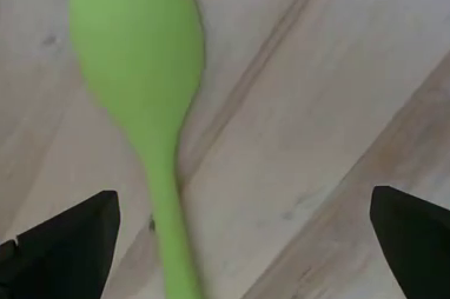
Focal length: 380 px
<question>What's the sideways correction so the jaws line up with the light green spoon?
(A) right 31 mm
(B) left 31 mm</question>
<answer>B</answer>
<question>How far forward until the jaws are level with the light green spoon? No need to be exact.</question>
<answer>22 mm</answer>
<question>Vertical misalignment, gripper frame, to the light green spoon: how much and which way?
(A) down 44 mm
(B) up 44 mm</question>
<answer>B</answer>
